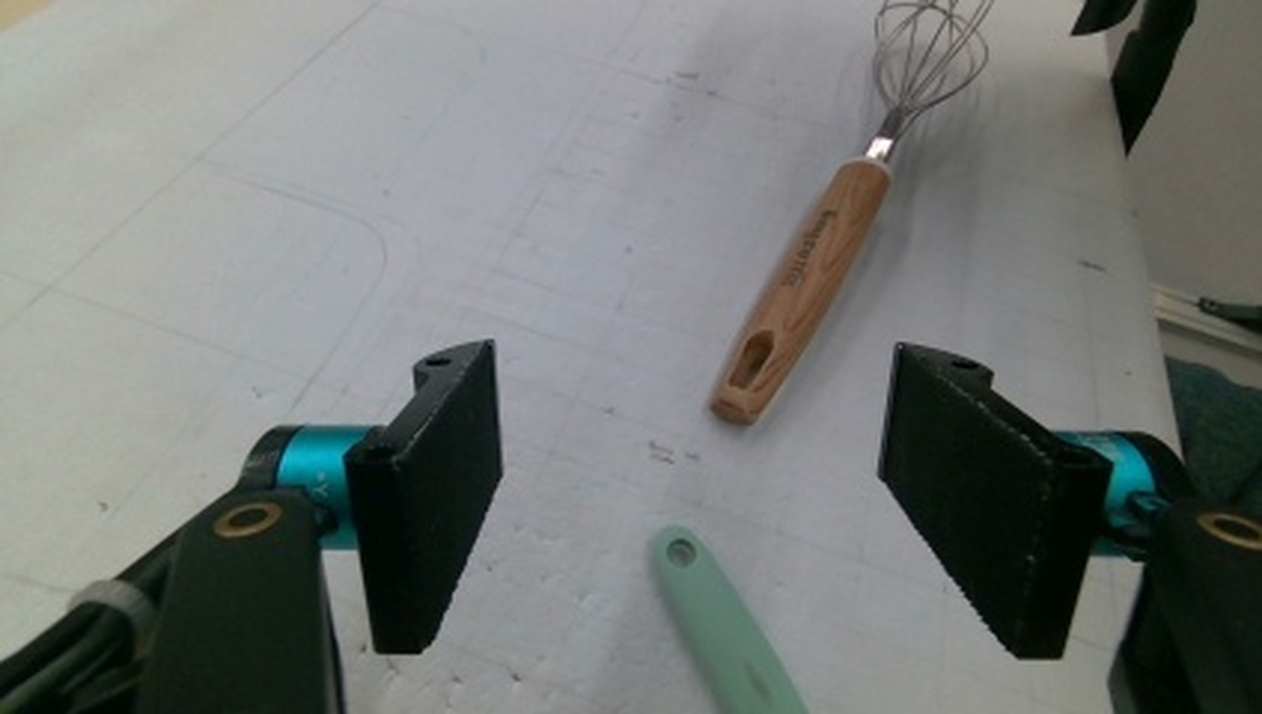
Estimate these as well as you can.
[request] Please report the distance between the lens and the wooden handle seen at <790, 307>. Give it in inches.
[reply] Approx. 8.4 in.
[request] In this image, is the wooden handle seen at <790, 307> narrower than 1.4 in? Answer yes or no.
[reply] Yes.
